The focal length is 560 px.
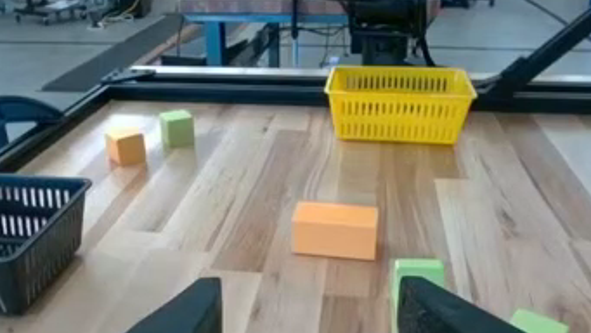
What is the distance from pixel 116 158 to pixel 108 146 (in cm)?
1.8

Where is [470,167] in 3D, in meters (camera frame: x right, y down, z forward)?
(0.171, 0.002, 0.562)

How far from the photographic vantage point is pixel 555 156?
1.914 ft

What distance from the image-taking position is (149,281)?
381mm

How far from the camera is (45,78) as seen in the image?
4089 mm

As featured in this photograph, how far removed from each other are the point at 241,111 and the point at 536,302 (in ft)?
1.465

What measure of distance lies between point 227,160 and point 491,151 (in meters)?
0.275

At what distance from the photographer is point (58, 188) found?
0.408 meters

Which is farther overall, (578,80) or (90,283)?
(578,80)

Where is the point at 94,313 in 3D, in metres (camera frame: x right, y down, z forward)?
(-0.129, 0.094, 0.348)

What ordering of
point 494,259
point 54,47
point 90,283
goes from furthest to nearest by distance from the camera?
1. point 54,47
2. point 494,259
3. point 90,283

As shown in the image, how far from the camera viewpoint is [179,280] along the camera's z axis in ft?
1.260

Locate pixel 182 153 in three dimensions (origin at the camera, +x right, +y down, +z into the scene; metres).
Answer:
(-0.120, -0.013, 0.595)

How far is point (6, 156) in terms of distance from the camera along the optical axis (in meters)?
0.556

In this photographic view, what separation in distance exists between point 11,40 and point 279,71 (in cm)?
490.9

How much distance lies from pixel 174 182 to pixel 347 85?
25.0cm

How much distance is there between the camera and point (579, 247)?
426mm

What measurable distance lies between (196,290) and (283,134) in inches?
21.67

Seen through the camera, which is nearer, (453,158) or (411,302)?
(411,302)

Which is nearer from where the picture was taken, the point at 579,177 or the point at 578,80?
the point at 579,177

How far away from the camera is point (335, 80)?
64.6 cm

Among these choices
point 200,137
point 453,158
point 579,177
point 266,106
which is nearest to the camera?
point 579,177

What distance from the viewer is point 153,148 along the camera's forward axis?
60.6 cm
